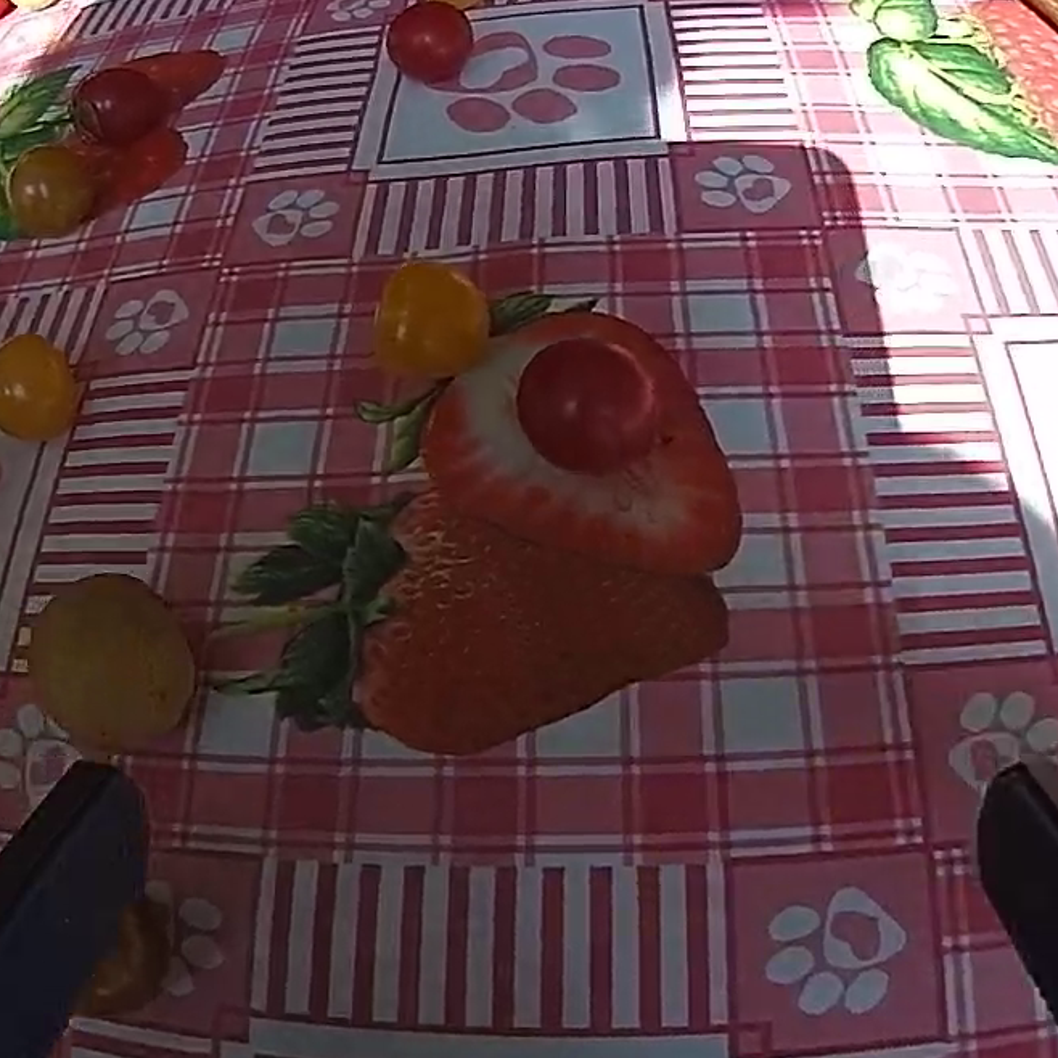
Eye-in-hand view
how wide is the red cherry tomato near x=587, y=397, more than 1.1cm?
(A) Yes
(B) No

A

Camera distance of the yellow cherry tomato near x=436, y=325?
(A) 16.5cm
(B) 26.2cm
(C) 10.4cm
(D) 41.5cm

A

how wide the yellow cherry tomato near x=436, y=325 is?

2.0cm

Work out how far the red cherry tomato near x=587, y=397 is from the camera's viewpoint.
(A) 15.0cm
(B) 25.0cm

A

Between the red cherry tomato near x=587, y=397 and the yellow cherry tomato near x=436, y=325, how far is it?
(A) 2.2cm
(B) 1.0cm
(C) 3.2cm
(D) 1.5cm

C

